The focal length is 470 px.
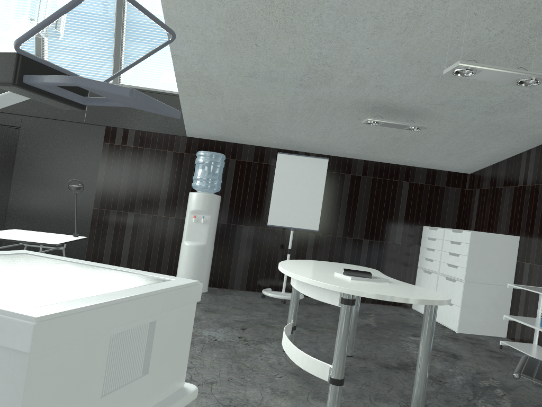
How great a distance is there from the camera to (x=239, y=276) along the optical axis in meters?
6.39

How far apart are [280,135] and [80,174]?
269cm

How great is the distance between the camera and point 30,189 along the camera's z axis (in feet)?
20.1

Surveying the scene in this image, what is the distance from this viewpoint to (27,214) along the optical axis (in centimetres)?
612

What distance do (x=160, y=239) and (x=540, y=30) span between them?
15.8 ft

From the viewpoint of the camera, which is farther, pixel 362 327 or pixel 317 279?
pixel 362 327

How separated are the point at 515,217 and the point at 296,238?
2.72 meters

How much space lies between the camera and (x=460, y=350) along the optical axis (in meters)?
4.58

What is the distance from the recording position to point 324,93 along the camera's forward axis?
4.50 meters

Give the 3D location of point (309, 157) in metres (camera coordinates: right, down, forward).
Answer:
(0.50, -0.60, 6.07)

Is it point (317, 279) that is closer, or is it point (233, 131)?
point (317, 279)

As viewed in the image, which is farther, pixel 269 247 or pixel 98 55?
pixel 269 247

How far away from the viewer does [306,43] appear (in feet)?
12.0

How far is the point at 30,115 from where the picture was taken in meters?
6.14

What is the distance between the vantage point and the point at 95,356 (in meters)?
0.80

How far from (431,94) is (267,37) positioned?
1657 millimetres

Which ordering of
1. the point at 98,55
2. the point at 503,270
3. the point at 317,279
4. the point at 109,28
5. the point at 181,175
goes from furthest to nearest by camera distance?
the point at 181,175 > the point at 503,270 > the point at 317,279 > the point at 98,55 > the point at 109,28

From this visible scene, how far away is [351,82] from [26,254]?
3.50 metres

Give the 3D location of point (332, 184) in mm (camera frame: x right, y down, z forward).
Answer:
(847, -268, 6506)

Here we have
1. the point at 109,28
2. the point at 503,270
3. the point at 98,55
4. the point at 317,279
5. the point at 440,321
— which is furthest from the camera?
the point at 440,321

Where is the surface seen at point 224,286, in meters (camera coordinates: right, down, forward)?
(-0.63, 1.13, 6.37)

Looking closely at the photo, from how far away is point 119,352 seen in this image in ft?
2.86

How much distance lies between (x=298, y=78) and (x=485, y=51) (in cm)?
154
